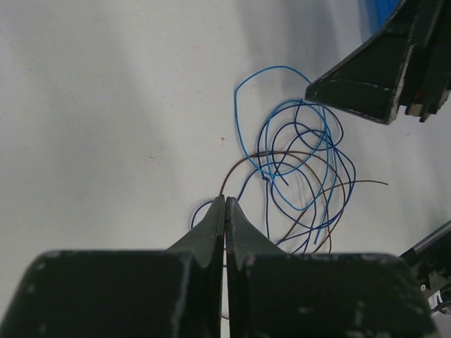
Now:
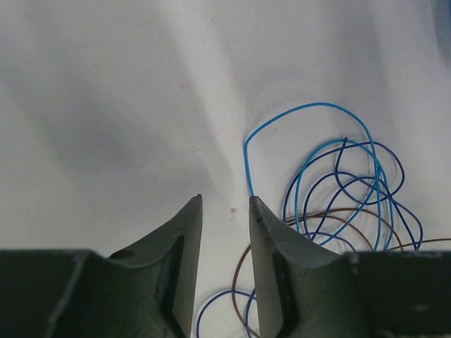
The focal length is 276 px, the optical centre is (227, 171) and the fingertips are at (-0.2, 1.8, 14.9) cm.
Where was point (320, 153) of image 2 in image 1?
[284, 106]
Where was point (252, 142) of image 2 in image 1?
[239, 92]
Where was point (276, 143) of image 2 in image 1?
[254, 95]
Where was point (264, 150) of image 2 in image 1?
[245, 99]
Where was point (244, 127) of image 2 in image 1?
[235, 78]
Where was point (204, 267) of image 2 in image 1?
[198, 180]
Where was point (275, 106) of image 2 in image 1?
[254, 65]
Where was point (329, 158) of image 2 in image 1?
[290, 111]
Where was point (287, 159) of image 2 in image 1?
[261, 108]
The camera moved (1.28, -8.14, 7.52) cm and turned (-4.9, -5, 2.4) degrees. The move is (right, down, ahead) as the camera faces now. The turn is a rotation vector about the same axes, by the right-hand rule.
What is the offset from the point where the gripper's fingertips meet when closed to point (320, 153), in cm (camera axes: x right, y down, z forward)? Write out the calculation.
Same point in image 1: (284, 106)
Lens distortion: small
Corrected for the turn = (284, 106) rotated by (4.9, 5, -2.4) degrees = (308, 76)
Shift in y = 76 − 153 = -77 px
Pixels from centre = 76 − 171 = -95 px
Depth = (focal length × move down − pixels from centre × move ahead) / shift = (276 × (-8.14) − (-95) × 7.52) / (-77) = (-2246.64 − (-714.4)) / (-77) = -1532.24 / (-77) = 19.9 cm
Right of the camera = (x − centre x) × depth / focal length = (320 − 227) × 19.9 / 276 = 6.7 cm
Down from the camera = (y − centre y) × depth / focal length = (153 − 171) × 19.9 / 276 = -1.3 cm
From the fingertips = (right, down, depth) − fingertips = (6.7, -1.3, 19.9) − (-0.2, 1.8, 14.9) = (6.9, -3.1, 5.0) cm
Between the fingers? no
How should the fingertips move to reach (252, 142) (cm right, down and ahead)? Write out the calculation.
Same point in image 1: (239, 92)
Lens distortion: small
Corrected for the turn = (239, 92) rotated by (4.9, 5, -2.4) degrees = (260, 64)
Shift in y = 64 − 142 = -78 px
Pixels from centre = 64 − 171 = -107 px
Depth = (focal length × move down − pixels from centre × move ahead) / shift = (276 × (-8.14) − (-107) × 7.52) / (-78) = (-2246.64 − (-804.64)) / (-78) = -1442 / (-78) = 18.5 cm
Right of the camera = (x − centre x) × depth / focal length = (252 − 227) × 18.5 / 276 = 1.7 cm
Down from the camera = (y − centre y) × depth / focal length = (142 − 171) × 18.5 / 276 = -1.9 cm
From the fingertips = (right, down, depth) − fingertips = (1.7, -1.9, 18.5) − (-0.2, 1.8, 14.9) = (1.9, -3.7, 3.6) cm
Between the fingers? no
